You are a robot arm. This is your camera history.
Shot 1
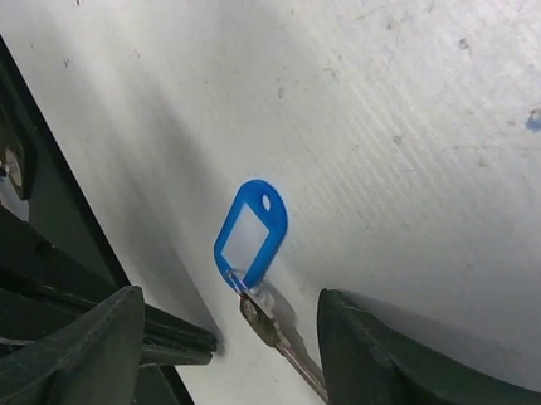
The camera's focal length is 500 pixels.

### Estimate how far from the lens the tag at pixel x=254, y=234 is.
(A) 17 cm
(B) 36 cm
(A) 17 cm

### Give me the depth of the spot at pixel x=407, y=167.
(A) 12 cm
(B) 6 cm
(A) 12 cm

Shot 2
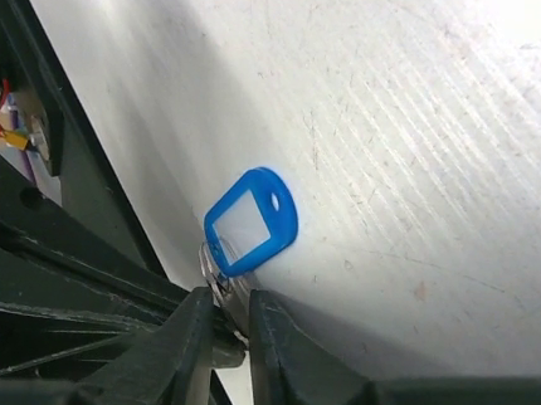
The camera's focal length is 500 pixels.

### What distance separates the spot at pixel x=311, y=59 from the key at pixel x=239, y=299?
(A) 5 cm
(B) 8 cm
(B) 8 cm

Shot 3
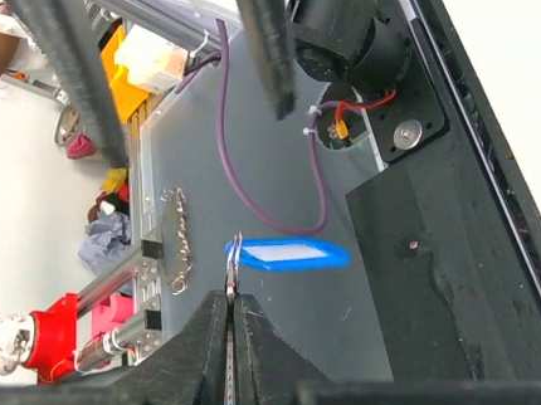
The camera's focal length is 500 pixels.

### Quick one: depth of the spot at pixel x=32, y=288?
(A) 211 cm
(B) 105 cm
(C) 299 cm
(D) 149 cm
(A) 211 cm

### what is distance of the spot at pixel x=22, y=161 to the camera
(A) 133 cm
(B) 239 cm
(B) 239 cm

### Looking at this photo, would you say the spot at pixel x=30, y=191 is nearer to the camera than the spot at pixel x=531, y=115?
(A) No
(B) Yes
(A) No

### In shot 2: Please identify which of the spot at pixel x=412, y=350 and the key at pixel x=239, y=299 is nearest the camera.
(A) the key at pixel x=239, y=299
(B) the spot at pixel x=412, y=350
(B) the spot at pixel x=412, y=350

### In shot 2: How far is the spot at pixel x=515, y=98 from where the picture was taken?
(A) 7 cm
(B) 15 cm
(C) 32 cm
(A) 7 cm

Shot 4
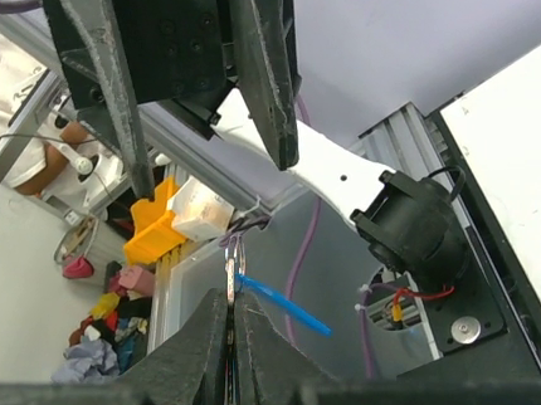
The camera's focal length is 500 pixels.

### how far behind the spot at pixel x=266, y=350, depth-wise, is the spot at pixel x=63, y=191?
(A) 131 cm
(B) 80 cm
(A) 131 cm

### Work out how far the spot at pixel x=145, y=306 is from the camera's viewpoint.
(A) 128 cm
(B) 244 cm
(B) 244 cm

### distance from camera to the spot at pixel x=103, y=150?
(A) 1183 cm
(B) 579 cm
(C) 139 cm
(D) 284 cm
(C) 139 cm

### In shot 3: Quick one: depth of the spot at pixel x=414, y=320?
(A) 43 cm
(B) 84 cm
(A) 43 cm

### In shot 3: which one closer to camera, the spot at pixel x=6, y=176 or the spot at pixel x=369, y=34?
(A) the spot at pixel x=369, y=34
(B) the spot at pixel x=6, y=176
(A) the spot at pixel x=369, y=34

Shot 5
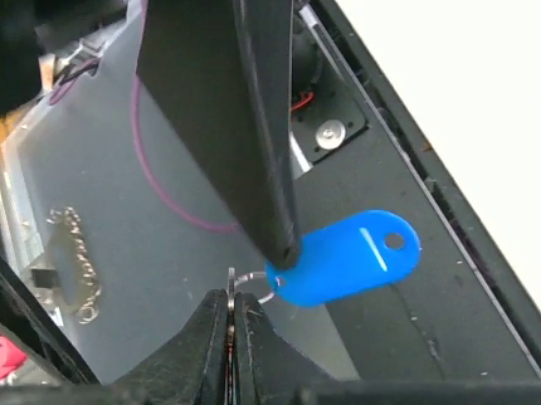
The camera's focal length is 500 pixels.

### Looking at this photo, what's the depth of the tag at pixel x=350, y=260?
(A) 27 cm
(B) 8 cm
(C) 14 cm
(C) 14 cm

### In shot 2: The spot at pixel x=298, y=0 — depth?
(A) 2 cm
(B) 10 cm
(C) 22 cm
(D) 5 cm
(B) 10 cm

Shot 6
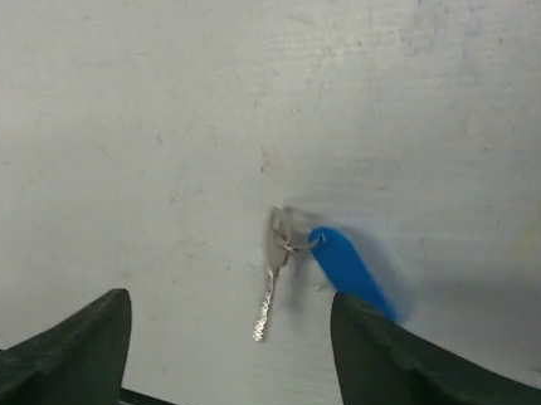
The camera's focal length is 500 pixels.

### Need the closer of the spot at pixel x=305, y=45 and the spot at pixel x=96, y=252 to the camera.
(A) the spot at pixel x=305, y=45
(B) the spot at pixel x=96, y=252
(A) the spot at pixel x=305, y=45

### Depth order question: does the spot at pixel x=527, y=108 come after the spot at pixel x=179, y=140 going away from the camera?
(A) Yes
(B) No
(B) No

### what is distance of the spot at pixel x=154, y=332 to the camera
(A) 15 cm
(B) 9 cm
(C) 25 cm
(C) 25 cm

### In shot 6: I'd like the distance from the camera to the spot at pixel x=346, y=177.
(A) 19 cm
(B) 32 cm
(A) 19 cm

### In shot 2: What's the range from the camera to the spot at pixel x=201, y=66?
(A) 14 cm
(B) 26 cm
(A) 14 cm

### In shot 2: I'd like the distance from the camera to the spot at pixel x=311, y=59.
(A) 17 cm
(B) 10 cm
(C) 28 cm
(B) 10 cm

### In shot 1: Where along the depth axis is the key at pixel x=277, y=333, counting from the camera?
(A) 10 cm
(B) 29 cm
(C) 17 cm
(C) 17 cm

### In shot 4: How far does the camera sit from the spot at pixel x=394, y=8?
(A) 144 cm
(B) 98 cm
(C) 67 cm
(C) 67 cm

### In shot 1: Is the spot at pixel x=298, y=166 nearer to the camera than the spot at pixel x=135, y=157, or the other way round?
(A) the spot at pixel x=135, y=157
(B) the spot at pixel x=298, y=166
(B) the spot at pixel x=298, y=166

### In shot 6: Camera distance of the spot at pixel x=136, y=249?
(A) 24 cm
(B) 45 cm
(A) 24 cm

